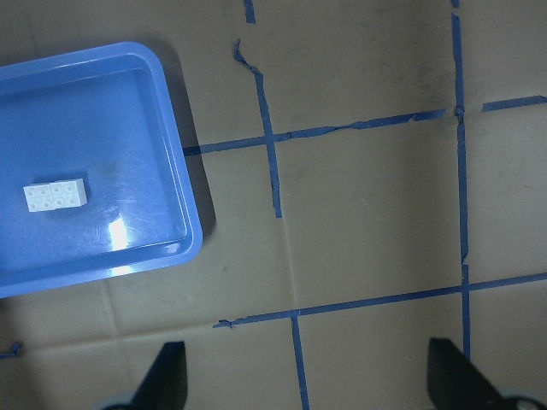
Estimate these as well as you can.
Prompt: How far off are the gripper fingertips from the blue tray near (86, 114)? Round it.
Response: 43 cm

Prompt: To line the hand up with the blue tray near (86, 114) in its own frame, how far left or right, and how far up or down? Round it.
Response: 24 cm to the left and 13 cm up

